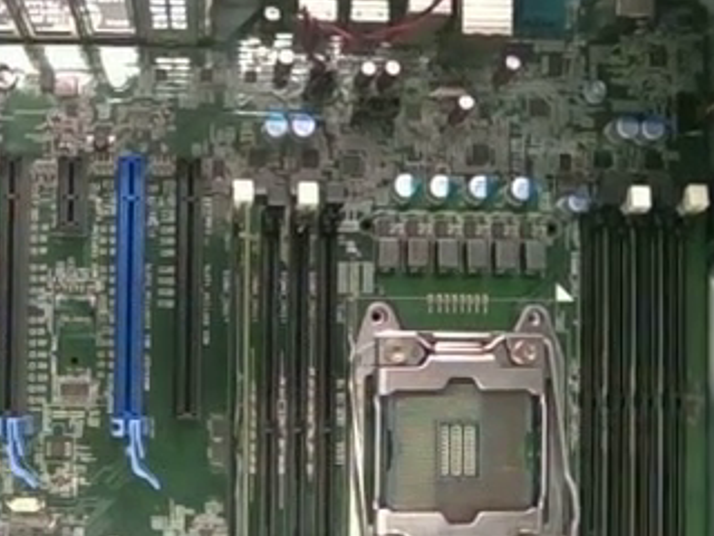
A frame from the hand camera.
- Is the point at (119, 398) nearer the camera than the point at (579, 12), or is it the reverse?
- the point at (119, 398)
- Kindly provide the distance between the point at (199, 146) and the point at (632, 434). Roughly is fine.
- 19 cm
- the depth at the point at (61, 21)? Roughly is fine.
- 30 cm
- How far apart are the point at (596, 476) and the point at (579, 12) in real space, point to point? Roughly is fine.
- 17 cm
- Estimate the distance from the camera to the point at (596, 476). Roughly is fine.
- 32 cm
- How far from the point at (61, 21) is the point at (119, 398)? Roughly is fine.
- 13 cm
